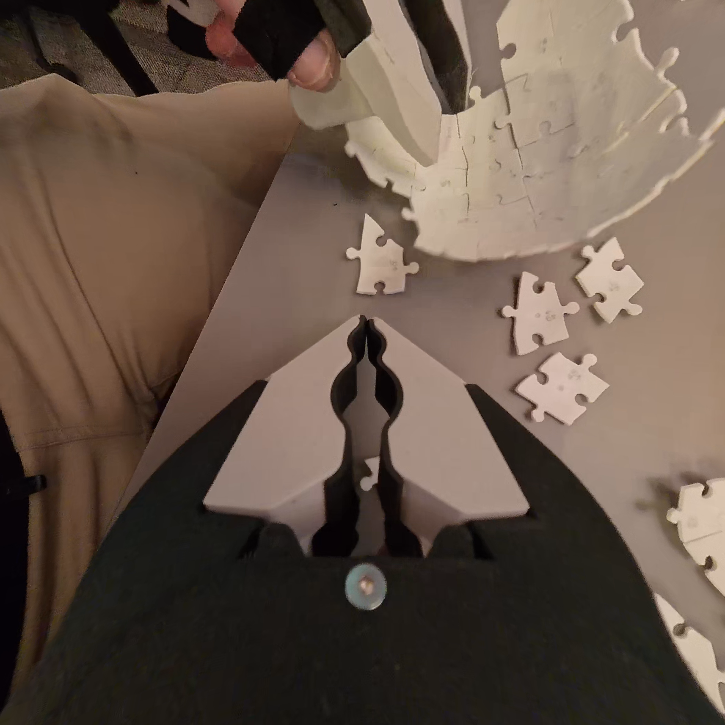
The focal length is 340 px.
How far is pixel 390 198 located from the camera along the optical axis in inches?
6.95

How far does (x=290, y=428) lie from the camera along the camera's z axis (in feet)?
0.266

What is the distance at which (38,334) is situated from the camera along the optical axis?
199 millimetres

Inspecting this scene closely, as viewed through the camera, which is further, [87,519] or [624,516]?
[87,519]

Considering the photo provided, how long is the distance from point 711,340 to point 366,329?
16.2cm

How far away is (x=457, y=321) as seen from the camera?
0.540 feet

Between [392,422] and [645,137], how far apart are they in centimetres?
13.7

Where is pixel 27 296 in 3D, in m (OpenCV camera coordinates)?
(-0.195, -0.039, 0.198)

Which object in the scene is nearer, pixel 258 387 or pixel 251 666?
pixel 251 666

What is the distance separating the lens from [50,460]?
0.188 meters

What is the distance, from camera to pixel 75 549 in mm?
188

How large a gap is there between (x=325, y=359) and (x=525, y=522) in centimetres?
6.6

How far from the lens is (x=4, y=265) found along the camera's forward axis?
0.633ft

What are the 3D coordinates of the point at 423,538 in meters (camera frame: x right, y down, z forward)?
(0.013, 0.038, 0.075)

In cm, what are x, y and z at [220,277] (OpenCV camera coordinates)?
(-10.4, -6.2, 24.6)

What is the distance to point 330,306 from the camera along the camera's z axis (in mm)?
169

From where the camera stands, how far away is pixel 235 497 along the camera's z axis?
66 mm

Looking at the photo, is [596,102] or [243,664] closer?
[243,664]

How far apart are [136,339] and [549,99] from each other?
0.891 ft

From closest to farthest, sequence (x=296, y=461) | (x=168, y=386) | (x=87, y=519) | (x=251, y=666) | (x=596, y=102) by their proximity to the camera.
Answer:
(x=251, y=666) < (x=296, y=461) < (x=596, y=102) < (x=87, y=519) < (x=168, y=386)

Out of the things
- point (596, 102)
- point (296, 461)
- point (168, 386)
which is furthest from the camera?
point (168, 386)

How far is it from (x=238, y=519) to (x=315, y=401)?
1.31 inches

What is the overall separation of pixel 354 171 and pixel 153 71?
1328 mm
